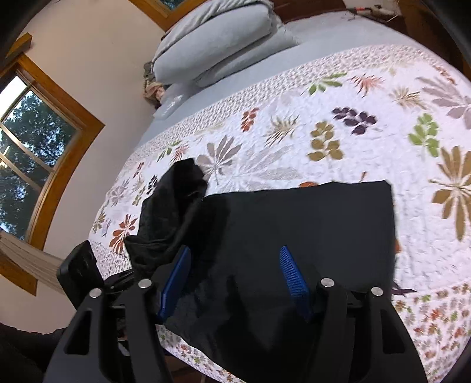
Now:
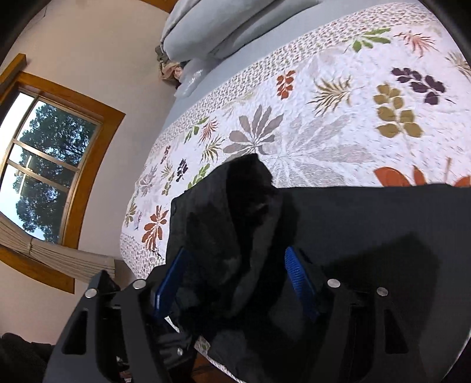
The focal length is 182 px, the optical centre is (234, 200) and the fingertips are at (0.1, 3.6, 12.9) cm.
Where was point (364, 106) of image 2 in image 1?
[302, 139]
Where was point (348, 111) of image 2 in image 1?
[289, 143]
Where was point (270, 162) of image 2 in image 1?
[225, 181]
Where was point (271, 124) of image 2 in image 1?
[231, 151]
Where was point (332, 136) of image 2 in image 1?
[273, 162]
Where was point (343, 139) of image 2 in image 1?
[282, 163]
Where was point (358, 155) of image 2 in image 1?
[290, 174]
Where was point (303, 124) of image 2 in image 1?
[254, 152]
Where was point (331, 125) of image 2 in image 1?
[274, 153]
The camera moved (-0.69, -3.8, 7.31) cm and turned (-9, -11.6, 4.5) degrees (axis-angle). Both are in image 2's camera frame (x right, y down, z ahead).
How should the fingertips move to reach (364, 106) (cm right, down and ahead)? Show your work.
In image 1: (302, 139)
Lens distortion: too large to triangulate
Estimated depth ≈ 16.5 cm
Right of the camera ≈ 16.8 cm
Down from the camera ≈ -12.2 cm
From the fingertips = (right, down, depth) − fingertips = (16.8, -12.2, 16.5) − (0.1, 3.6, 12.9) = (16.7, -15.8, 3.6) cm
Between the fingers? no
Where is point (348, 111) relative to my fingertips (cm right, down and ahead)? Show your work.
In image 1: (289, 143)
Lens distortion: too large to triangulate
Estimated depth ≈ 18.5 cm
Right of the camera ≈ 15.2 cm
Down from the camera ≈ -11.9 cm
From the fingertips = (right, down, depth) − fingertips = (15.2, -11.9, 18.5) − (0.1, 3.6, 12.9) = (15.1, -15.5, 5.6) cm
Between the fingers? no
